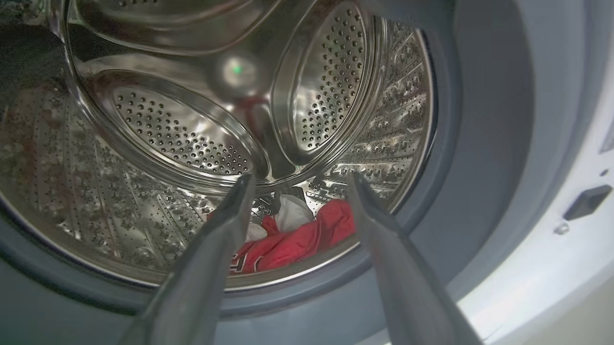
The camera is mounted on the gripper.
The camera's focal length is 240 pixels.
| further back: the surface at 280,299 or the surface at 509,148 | surface at 280,299 |
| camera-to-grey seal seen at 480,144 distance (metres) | 0.131 |
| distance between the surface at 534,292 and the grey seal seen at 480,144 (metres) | 0.150 |
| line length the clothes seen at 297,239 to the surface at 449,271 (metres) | 0.214 |
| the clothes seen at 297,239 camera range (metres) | 0.340 |
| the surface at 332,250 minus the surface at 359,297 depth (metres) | 0.065 |
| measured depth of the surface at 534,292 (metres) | 0.178 |
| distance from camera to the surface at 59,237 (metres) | 0.178 |
